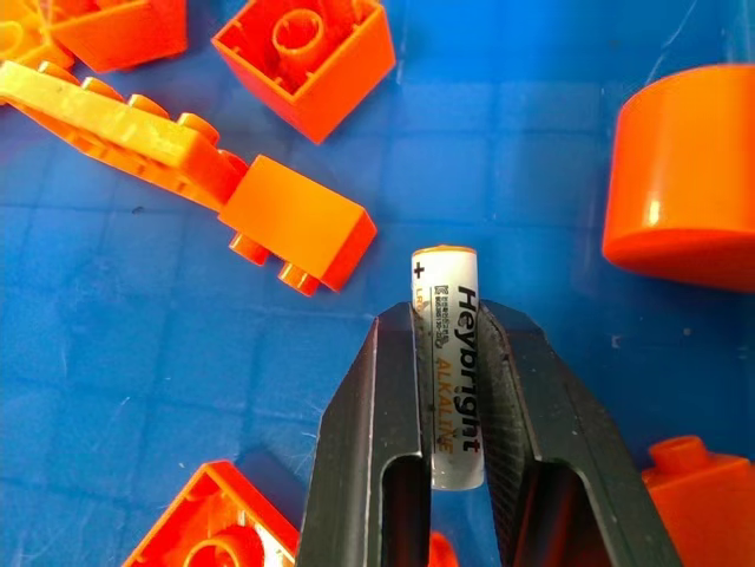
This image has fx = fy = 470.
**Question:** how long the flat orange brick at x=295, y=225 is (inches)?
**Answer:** 1.5

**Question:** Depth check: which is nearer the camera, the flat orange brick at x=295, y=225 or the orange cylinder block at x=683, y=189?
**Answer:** orange cylinder block

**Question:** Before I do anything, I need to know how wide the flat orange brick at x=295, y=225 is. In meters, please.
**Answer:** 0.021

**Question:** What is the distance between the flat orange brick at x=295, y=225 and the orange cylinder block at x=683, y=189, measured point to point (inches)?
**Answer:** 3.2

